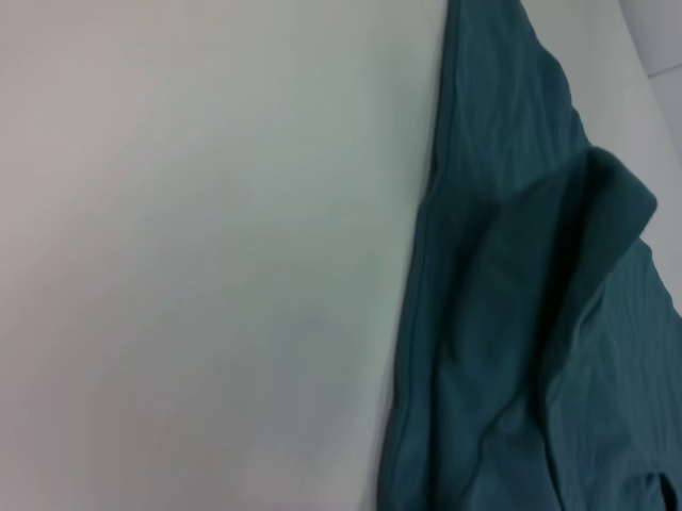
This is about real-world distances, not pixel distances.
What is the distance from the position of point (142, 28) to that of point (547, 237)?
16.6 cm

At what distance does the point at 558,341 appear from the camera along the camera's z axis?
24.9 cm

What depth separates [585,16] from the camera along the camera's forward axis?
2.071 feet

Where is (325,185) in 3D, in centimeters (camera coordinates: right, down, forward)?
(-0.3, -2.5, 21.7)

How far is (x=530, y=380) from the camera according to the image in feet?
0.855

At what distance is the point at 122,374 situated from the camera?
0.139 metres

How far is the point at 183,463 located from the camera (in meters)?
0.148

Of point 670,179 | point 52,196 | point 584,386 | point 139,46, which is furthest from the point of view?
point 670,179

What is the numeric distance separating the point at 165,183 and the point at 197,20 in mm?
53

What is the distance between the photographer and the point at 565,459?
1.090ft

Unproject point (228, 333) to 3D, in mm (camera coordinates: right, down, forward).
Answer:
(-27, 19, 167)

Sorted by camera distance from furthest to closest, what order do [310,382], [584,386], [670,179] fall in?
1. [670,179]
2. [584,386]
3. [310,382]

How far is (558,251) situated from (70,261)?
0.187 m

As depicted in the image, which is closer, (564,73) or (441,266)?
(441,266)

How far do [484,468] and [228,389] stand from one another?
0.403 ft

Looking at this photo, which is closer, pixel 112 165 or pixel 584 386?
pixel 112 165

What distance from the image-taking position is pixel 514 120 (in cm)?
38.2

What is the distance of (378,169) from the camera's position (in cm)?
24.9

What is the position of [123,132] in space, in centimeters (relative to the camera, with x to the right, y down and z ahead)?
(-5.0, -3.0, 15.3)

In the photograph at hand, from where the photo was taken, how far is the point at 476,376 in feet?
0.818

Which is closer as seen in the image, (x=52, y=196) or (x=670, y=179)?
(x=52, y=196)

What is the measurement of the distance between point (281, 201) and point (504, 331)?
0.364 ft

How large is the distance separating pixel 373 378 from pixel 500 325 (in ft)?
0.217
